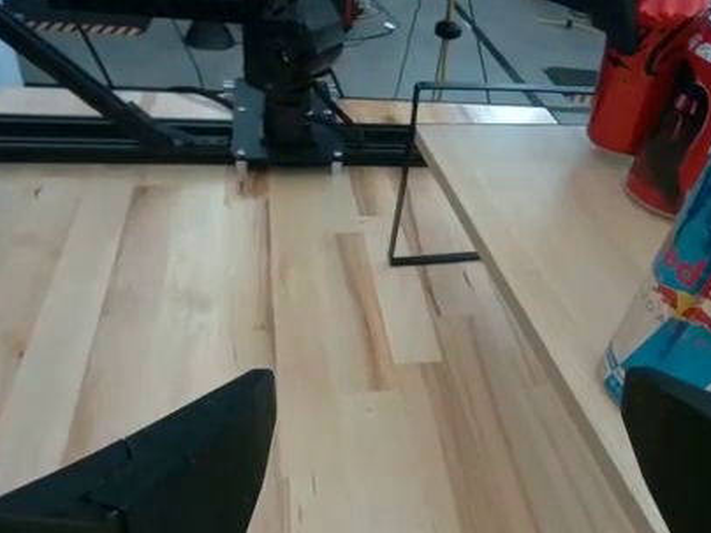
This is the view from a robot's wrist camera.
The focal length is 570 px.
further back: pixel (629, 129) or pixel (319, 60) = pixel (319, 60)
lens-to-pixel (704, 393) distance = 3 inches
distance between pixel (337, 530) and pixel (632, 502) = 8 inches
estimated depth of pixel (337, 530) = 14 inches
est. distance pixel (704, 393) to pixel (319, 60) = 22 inches
